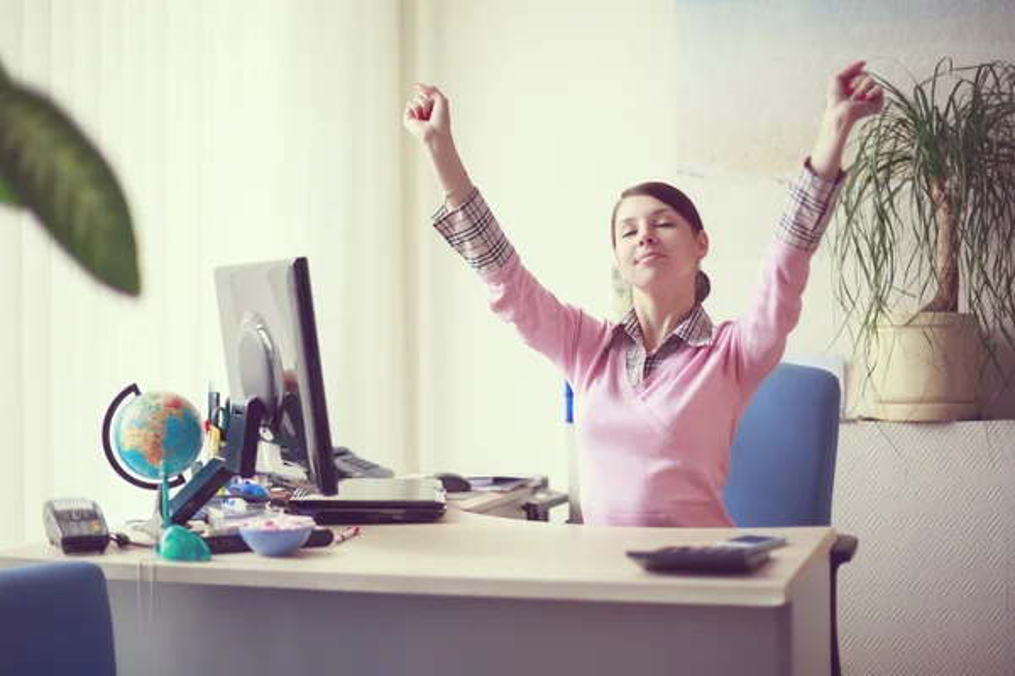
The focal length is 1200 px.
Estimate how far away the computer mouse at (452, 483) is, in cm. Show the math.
Endpoints: (433, 476), (471, 489)
Actual span: about 8.3 cm
Span in pixels = sqrt((471 - 433)^2 + (489 - 476)^2) = 40 px
Distance from the camera = focal length * actual span / span in pixels = 1200 * 8.3 / 40 = 249.0 cm
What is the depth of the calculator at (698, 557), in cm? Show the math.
Endpoints: (627, 556), (768, 556)
Actual span: about 15.1 cm
Span in pixels = 768 - 627 = 141 px
Distance from the camera = focal length * actual span / span in pixels = 1200 * 15.1 / 141 = 128.5 cm
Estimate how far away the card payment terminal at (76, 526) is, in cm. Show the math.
Endpoints: (44, 526), (108, 526)
Actual span: about 8.4 cm
Span in pixels = 108 - 44 = 64 px
Distance from the camera = focal length * actual span / span in pixels = 1200 * 8.4 / 64 = 157.5 cm
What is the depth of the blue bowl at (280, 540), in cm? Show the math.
Endpoints: (240, 533), (311, 532)
Actual span: about 9.0 cm
Span in pixels = sqrt((311 - 240)^2 + (533 - 532)^2) = 71 px
Distance from the camera = focal length * actual span / span in pixels = 1200 * 9.0 / 71 = 152.1 cm
